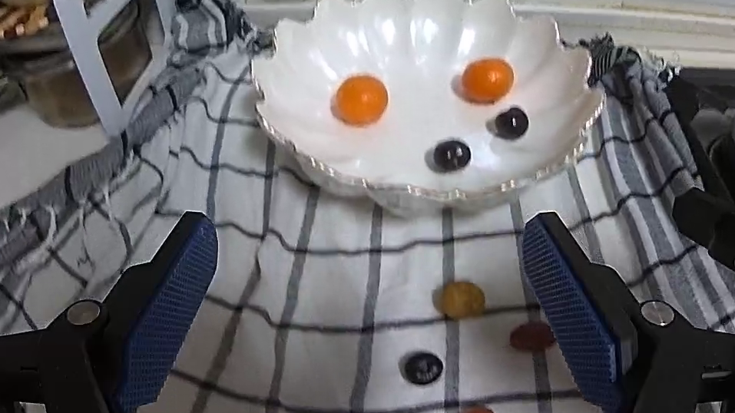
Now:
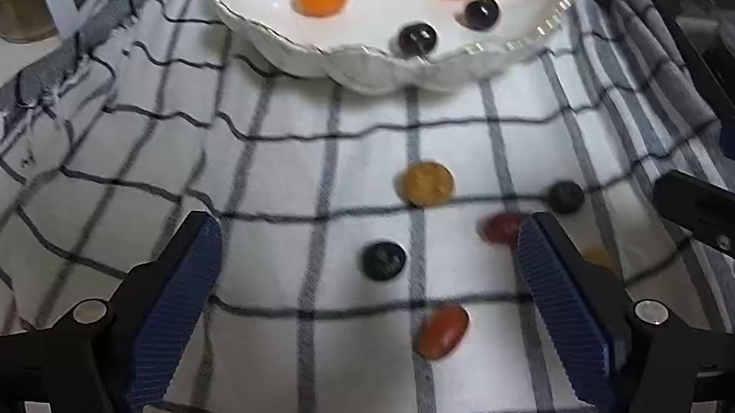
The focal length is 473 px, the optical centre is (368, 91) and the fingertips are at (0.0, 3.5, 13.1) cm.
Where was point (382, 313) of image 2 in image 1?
[422, 412]
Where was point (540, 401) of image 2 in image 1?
out of view
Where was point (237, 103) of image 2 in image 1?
[285, 216]
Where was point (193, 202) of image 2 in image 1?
[252, 314]
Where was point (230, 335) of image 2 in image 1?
out of view
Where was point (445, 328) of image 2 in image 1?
out of view
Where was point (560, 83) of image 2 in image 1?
[582, 193]
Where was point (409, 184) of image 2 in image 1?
[446, 300]
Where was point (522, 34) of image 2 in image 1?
[549, 147]
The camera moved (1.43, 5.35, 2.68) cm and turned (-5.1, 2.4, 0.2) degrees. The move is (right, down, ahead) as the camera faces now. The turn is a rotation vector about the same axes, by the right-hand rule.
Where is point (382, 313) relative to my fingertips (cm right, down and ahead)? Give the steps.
Same point in image 1: (422, 412)
Lens distortion: too large to triangulate
Depth by eye ~ 21.0 cm
Right of the camera ~ 0.7 cm
Down from the camera ~ 10.7 cm
From the fingertips = (right, down, depth) - fingertips = (0.7, 10.7, 21.0) - (0.0, 3.5, 13.1) = (0.7, 7.2, 7.9) cm
Between the fingers? no
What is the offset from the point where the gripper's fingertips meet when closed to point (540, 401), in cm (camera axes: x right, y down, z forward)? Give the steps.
Same point in image 1: out of view, so can't triangulate
Depth by eye ~ 17.1 cm
Right of the camera ~ 7.8 cm
Down from the camera ~ 14.1 cm
From the fingertips = (right, down, depth) - fingertips = (7.8, 14.1, 17.1) - (0.0, 3.5, 13.1) = (7.8, 10.6, 4.0) cm
Between the fingers? no
